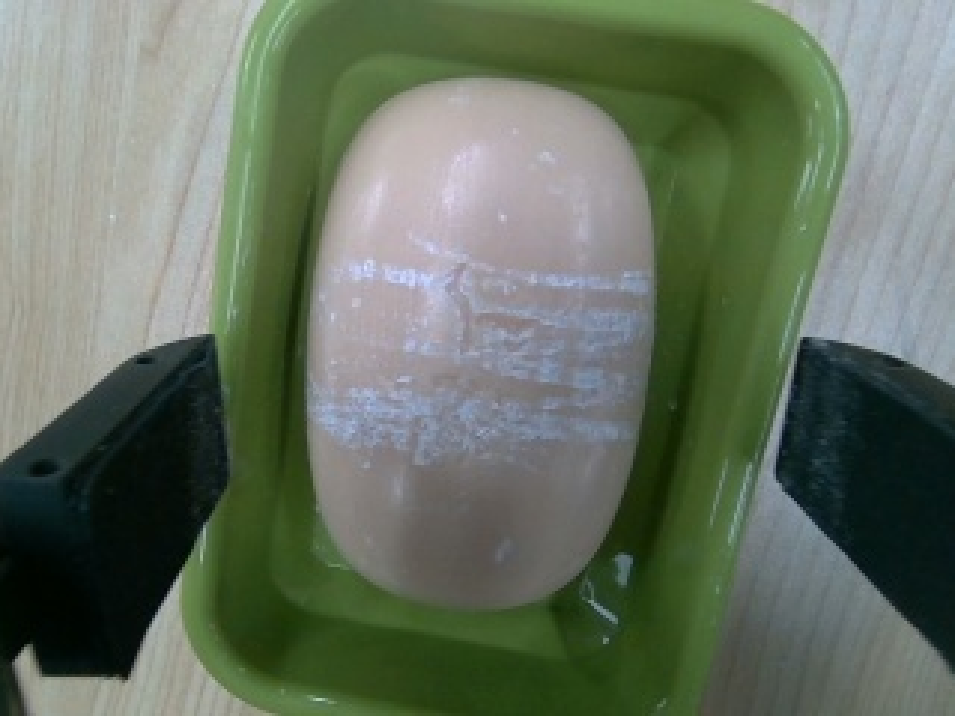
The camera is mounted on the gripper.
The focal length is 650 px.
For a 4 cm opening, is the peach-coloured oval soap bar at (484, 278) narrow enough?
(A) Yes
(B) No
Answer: (B)
